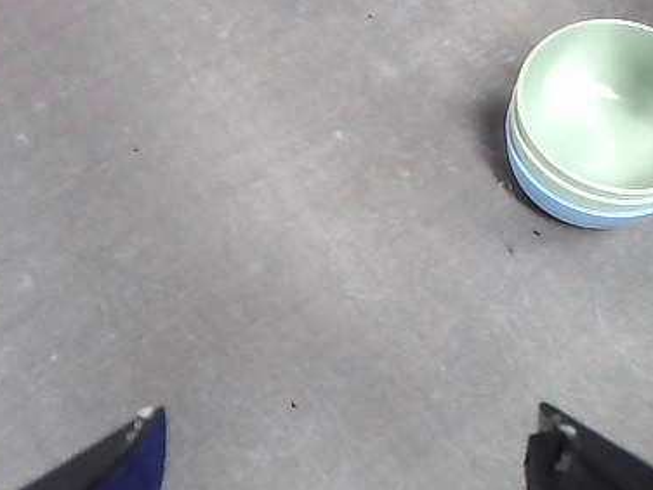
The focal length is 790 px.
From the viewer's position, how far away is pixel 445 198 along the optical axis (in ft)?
1.94

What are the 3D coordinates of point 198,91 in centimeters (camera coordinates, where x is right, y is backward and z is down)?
(-10.3, -64.8, -12.4)

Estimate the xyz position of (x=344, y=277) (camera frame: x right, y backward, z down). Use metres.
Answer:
(0.013, -0.563, 0.023)

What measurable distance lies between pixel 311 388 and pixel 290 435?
3.4 cm

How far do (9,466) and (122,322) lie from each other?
116mm

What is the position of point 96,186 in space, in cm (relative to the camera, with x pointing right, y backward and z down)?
(-17.4, -60.7, -4.4)

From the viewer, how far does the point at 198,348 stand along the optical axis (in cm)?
54.1

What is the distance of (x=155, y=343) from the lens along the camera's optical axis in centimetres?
54.3

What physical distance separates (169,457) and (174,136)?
254mm

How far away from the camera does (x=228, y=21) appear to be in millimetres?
683

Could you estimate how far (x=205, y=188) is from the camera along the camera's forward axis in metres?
0.60

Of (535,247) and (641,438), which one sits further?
(535,247)

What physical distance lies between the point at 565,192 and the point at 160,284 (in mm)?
288

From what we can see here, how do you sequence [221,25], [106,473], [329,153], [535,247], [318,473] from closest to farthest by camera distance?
[106,473] → [318,473] → [535,247] → [329,153] → [221,25]

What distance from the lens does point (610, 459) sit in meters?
0.11

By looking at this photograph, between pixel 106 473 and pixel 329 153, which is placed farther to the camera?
pixel 329 153

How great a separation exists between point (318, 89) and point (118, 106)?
16.0 cm

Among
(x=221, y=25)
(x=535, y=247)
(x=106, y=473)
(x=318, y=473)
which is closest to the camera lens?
(x=106, y=473)

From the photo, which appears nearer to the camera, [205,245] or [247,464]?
[247,464]

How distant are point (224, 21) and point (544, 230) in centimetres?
32.3

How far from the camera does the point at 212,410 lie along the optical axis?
51.9 centimetres

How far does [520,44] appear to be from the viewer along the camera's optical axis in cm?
66.5

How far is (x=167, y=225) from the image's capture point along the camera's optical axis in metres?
0.59
